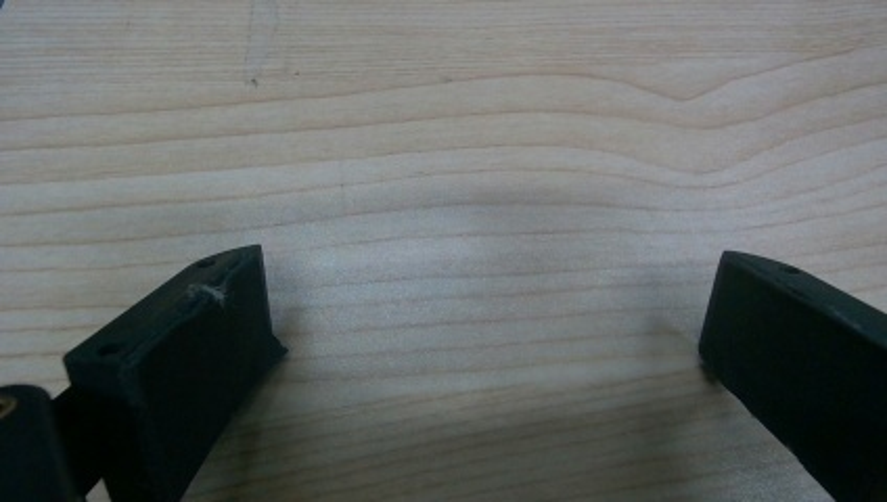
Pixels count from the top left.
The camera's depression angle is 65 degrees.
